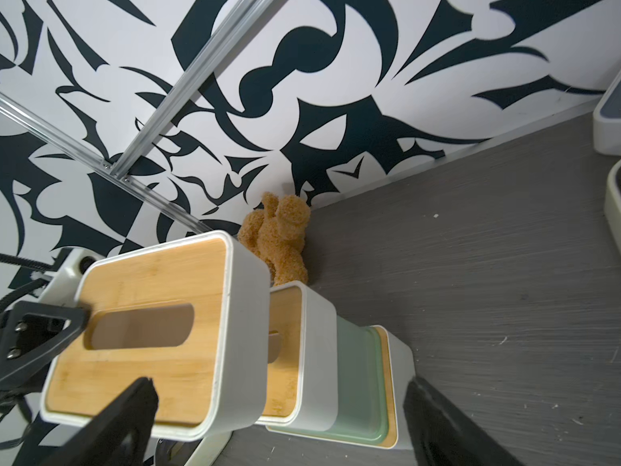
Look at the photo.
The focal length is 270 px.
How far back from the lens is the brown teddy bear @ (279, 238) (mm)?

Depth: 637 mm.

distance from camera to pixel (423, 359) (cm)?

42.1 cm from the camera.

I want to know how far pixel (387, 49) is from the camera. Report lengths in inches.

Close to 17.5 in.

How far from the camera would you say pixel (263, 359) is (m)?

I'd estimate 0.191 m.

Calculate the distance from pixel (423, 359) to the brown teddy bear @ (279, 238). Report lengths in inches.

Roughly 14.4 in.

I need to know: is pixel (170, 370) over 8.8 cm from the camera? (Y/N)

Y.

